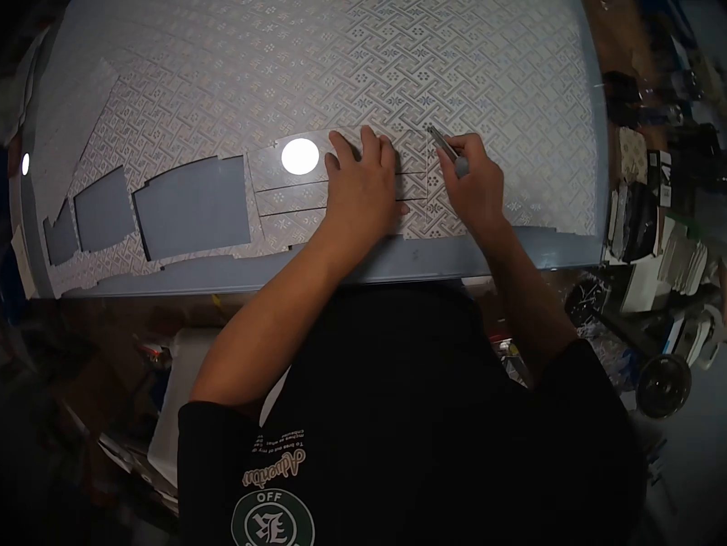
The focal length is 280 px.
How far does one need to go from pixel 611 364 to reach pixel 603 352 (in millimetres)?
234

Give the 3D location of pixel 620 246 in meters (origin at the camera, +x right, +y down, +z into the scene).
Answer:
(0.534, -0.054, 0.394)

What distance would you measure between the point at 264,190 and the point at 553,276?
169.2cm

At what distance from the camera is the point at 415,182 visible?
396 millimetres

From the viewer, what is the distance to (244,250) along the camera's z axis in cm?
43.0

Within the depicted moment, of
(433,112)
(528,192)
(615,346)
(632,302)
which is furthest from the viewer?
(615,346)

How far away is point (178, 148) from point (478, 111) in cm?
50.0

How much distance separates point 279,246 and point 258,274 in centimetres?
6.5

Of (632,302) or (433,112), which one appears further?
(632,302)

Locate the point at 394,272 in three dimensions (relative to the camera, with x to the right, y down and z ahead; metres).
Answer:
(0.051, -0.001, 0.454)

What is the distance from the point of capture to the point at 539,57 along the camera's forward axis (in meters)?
0.305

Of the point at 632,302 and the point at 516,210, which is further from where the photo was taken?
the point at 632,302

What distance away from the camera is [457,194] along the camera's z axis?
1.122ft

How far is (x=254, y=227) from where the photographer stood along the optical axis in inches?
16.51

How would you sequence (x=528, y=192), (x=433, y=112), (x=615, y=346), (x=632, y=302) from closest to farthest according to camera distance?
(x=433, y=112) → (x=528, y=192) → (x=632, y=302) → (x=615, y=346)

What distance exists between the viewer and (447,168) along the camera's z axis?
344mm

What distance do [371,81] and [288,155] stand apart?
1306mm

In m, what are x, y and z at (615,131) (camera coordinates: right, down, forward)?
(0.520, -0.296, 0.342)

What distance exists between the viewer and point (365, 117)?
36.4 centimetres

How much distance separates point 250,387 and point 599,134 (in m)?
0.695

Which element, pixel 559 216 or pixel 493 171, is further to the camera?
pixel 559 216

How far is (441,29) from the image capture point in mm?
302

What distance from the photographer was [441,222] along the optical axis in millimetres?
418
